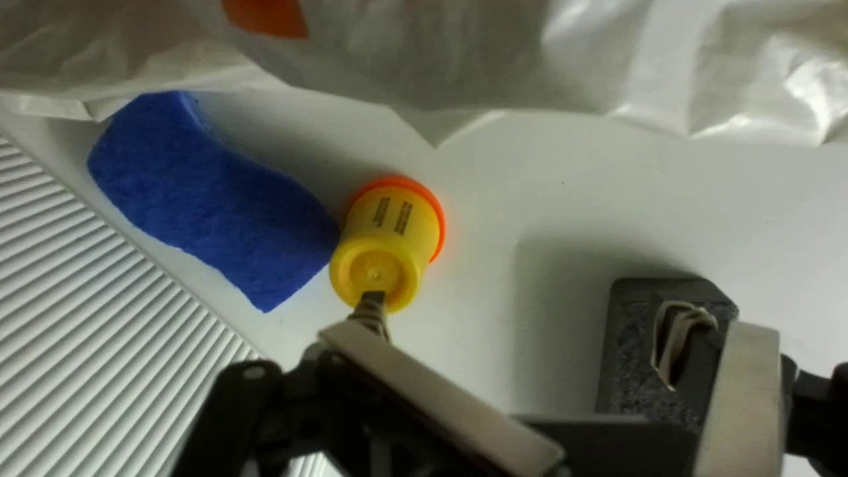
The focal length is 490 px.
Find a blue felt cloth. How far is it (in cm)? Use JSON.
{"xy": [222, 207], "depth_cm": 23.0}
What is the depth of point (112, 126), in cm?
21.5
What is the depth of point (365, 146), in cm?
23.0
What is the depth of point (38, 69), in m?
0.205
